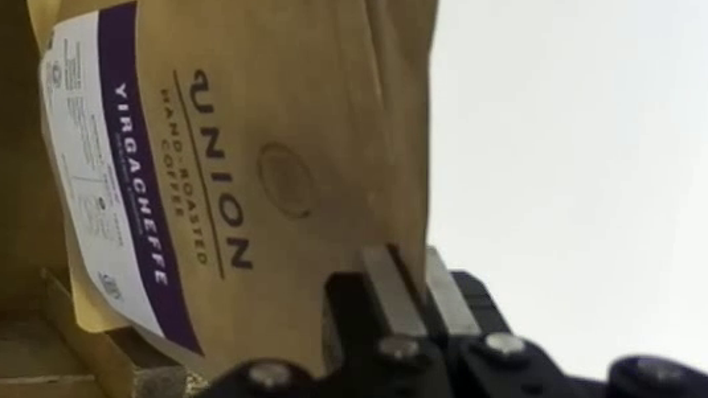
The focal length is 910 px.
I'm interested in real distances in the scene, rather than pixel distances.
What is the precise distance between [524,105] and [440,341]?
0.489 m

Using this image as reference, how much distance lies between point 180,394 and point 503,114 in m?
0.327

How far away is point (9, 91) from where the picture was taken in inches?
16.52

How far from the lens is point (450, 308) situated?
0.149m

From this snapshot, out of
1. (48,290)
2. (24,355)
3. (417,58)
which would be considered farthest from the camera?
(48,290)

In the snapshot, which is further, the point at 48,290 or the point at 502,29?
the point at 502,29

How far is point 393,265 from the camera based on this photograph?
163mm

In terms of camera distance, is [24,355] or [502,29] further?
[502,29]

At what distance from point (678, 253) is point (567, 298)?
0.110 m

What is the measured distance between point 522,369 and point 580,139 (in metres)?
0.536

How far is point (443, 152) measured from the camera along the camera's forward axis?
58.3 cm

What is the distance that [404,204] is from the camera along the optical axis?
164 millimetres

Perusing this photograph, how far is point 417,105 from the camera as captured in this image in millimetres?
156

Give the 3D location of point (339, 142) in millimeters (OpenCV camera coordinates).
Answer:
(-3, -11, 171)

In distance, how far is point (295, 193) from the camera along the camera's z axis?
184mm

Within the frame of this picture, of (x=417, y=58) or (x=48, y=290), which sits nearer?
(x=417, y=58)

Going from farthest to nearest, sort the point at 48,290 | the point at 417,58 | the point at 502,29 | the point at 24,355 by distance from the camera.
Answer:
the point at 502,29 > the point at 48,290 > the point at 24,355 > the point at 417,58

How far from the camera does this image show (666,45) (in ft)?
2.200

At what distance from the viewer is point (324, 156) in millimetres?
175

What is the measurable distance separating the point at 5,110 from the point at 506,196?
0.336 meters

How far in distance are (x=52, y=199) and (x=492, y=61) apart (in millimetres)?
293

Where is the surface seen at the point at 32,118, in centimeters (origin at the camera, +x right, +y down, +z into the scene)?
(-15.8, -4.0, 42.9)

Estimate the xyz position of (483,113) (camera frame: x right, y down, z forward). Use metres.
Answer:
(0.080, -0.055, 0.594)
